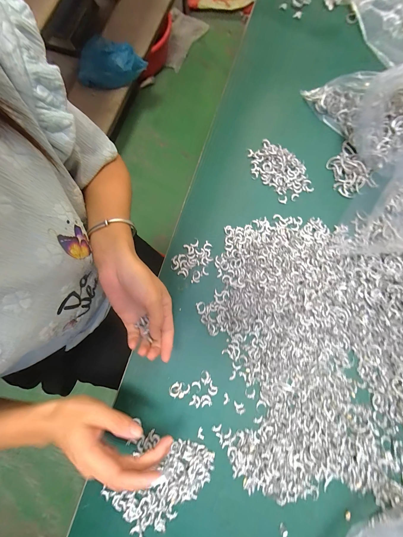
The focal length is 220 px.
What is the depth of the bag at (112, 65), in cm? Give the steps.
Endpoints: (78, 63), (147, 63)
True size ≈ 29.2 cm
Size in pixels = 147 - 78 = 69 px
Distance from the camera = focal length * true size / size in pixels = 220 * 29.2 / 69 = 93.1 cm
